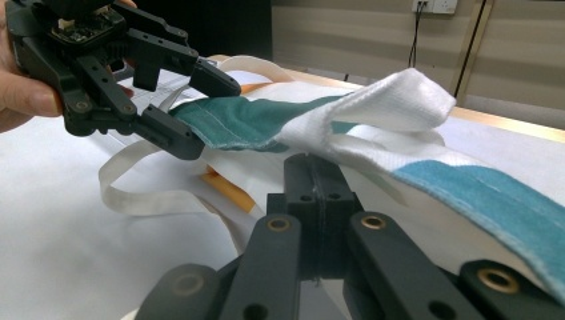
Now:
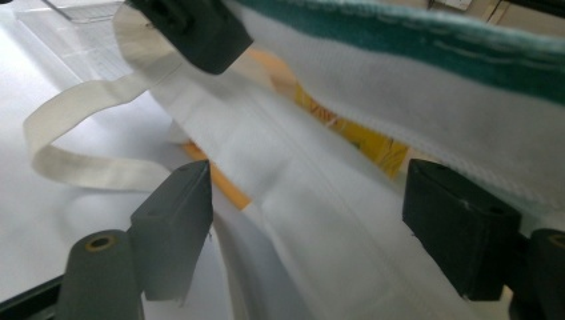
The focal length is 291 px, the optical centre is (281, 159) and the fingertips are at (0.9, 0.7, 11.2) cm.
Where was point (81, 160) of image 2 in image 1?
[132, 197]
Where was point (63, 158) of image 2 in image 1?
[120, 196]
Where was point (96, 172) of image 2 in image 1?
[143, 204]
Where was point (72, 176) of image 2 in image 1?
[128, 208]
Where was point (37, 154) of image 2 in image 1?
[105, 192]
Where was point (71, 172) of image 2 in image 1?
[127, 206]
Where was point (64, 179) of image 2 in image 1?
[123, 210]
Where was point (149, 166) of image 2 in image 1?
[180, 193]
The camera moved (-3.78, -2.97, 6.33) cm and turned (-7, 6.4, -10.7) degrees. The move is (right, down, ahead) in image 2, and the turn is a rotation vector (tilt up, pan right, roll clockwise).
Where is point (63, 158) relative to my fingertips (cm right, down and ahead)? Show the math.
Match in image 1: (120, 196)
Lens distortion: small
With the camera's turn undone = (120, 196) rotated by (7, -6.4, 10.7) degrees = (74, 126)
Shift in y = 126 - 158 = -32 px
Pixels from centre = 126 - 159 = -33 px
Depth = (focal length · move down - pixels from centre · move ahead) / shift = (291 · (-2.97) - (-33) · 6.33) / (-32) = (-864.27 - (-208.89)) / (-32) = -655.38 / (-32) = 20.5 cm
Right of the camera ≈ -15.6 cm
Down from the camera ≈ -0.1 cm
Offset = (right, down, depth) - fingertips = (-15.6, -0.1, 20.5) - (0.9, 0.7, 11.2) = (-16.5, -0.8, 9.3) cm
Would the fingertips close on that exact spot? no
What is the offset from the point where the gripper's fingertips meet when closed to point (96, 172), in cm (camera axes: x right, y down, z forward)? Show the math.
Match in image 1: (143, 204)
Lens distortion: small
With the camera's turn undone = (143, 204) rotated by (7, -6.4, 10.7) degrees = (99, 139)
Shift in y = 139 - 172 = -33 px
Pixels from centre = 139 - 159 = -20 px
Depth = (focal length · move down - pixels from centre · move ahead) / shift = (291 · (-2.97) - (-20) · 6.33) / (-33) = (-864.27 - (-126.6)) / (-33) = -737.67 / (-33) = 22.4 cm
Right of the camera = (x - centre x) · depth / focal length = (96 - 281) · 22.4 / 291 = -14.2 cm
Down from the camera = (y - centre y) · depth / focal length = (172 - 159) · 22.4 / 291 = 1.0 cm
Offset = (right, down, depth) - fingertips = (-14.2, 1.0, 22.4) - (0.9, 0.7, 11.2) = (-15.1, 0.3, 11.2) cm
Would the fingertips close on that exact spot? no
